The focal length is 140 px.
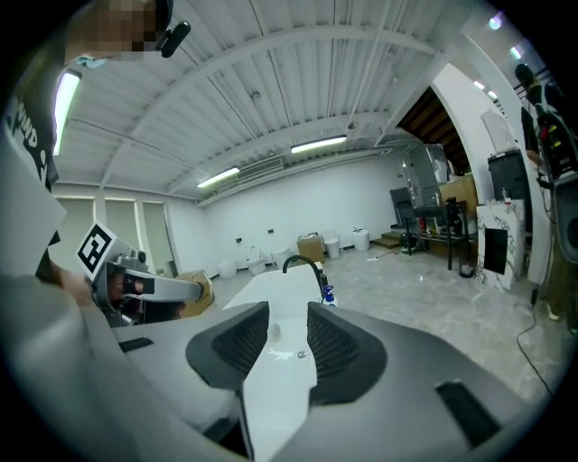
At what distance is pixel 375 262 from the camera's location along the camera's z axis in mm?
2358

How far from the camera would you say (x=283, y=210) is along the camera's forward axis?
391.5cm

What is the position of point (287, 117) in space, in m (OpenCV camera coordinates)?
(-0.052, -2.004, 1.951)

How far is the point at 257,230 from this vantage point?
404.2 centimetres

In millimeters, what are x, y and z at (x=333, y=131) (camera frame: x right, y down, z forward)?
(955, -2257, 2534)

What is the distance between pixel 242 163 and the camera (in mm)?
3069

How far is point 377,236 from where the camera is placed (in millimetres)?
3699

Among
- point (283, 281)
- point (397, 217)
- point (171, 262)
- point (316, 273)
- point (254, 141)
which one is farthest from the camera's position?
point (397, 217)

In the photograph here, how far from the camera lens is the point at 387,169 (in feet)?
11.414

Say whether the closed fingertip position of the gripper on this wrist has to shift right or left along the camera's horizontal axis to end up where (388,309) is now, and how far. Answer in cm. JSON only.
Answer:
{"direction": "right", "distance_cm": 100.5}

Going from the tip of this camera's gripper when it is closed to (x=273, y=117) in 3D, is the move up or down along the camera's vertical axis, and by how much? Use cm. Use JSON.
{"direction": "up", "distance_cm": 200.0}

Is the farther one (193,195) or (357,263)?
(193,195)

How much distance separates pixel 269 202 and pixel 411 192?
4.517m

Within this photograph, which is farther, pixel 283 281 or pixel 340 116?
pixel 340 116

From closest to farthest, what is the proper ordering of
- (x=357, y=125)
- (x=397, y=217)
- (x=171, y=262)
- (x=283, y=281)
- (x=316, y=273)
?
(x=316, y=273)
(x=283, y=281)
(x=357, y=125)
(x=171, y=262)
(x=397, y=217)

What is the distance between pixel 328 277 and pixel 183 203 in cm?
422.8

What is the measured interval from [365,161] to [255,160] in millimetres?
3203

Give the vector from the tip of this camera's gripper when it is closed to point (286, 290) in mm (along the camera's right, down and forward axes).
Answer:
(-30, 492, 1127)

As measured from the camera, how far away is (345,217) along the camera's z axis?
3.761 m

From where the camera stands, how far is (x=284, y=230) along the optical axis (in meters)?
3.959

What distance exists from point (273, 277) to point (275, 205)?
9.435ft

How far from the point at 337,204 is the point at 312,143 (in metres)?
1.886

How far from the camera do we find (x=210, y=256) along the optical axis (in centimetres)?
394.7

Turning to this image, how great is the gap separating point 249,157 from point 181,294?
3.437 meters

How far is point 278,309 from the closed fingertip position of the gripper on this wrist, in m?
1.360

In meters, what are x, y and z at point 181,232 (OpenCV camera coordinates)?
(-2.922, -0.011, 3.057)

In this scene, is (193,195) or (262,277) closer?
(262,277)
